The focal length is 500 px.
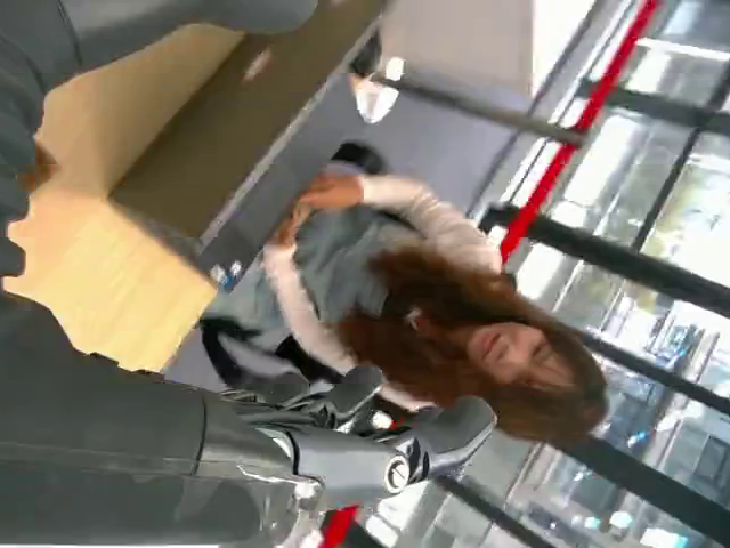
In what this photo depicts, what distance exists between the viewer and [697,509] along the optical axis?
2.78 metres

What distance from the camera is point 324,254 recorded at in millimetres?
963

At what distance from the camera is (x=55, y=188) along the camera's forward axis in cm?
44.9

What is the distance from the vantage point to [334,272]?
3.147 feet
